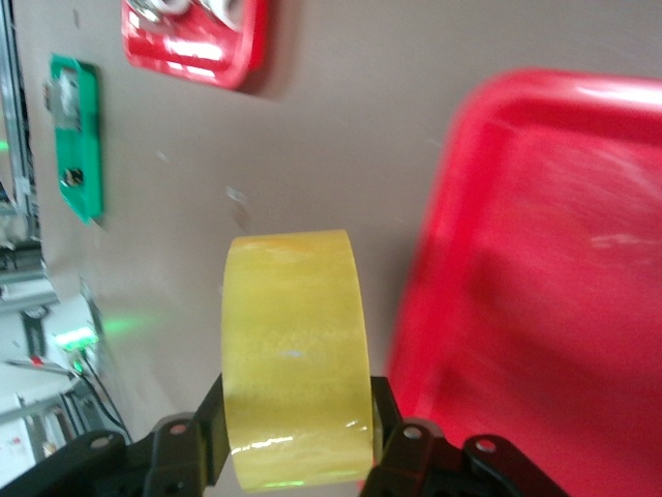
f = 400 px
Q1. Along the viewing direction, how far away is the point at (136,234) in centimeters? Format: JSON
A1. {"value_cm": 72}

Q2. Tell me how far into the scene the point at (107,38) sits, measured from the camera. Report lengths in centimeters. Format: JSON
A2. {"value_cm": 69}

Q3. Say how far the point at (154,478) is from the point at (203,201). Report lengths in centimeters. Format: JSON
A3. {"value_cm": 46}

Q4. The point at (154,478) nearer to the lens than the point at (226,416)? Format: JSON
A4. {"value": true}

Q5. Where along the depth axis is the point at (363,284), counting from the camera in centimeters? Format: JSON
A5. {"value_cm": 33}

